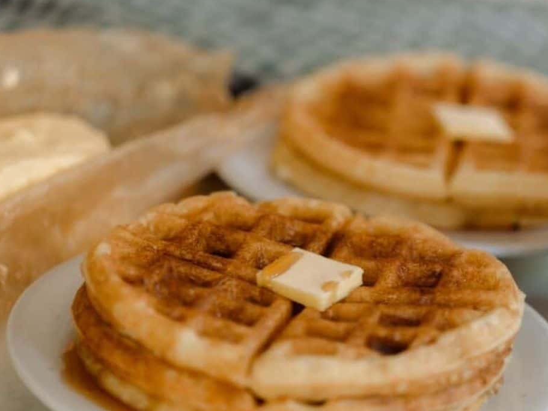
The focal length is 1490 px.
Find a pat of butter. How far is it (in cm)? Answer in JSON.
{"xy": [310, 278], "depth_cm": 59.1}
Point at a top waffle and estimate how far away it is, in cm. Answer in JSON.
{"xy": [274, 333], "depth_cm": 57.3}
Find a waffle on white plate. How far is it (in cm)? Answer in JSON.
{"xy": [437, 166], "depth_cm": 78.1}
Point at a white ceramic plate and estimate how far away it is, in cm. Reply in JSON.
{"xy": [491, 242], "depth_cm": 73.5}
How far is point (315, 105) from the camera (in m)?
0.857
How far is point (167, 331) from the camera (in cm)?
55.3
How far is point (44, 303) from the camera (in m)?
0.621
